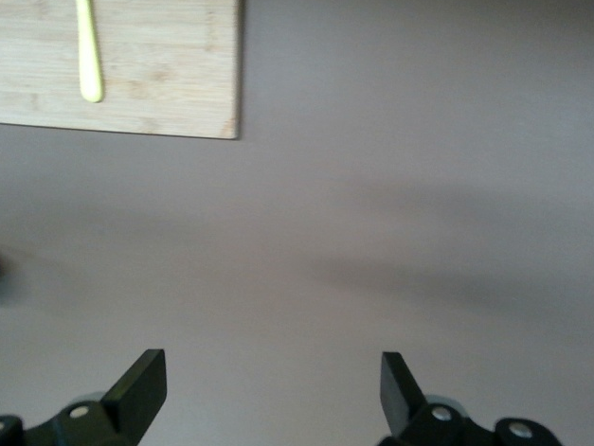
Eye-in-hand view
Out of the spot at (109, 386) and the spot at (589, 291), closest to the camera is the spot at (589, 291).
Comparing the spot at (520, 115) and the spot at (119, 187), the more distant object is the spot at (119, 187).
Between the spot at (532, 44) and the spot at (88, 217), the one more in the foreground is the spot at (532, 44).
